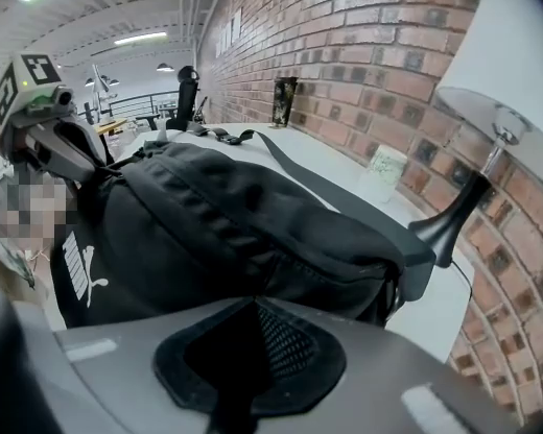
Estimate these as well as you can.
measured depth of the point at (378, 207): 10.1 inches
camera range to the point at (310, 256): 3.9 inches
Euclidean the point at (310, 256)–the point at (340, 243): 0.8 inches
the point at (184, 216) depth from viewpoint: 4.0 inches
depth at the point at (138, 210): 4.0 inches
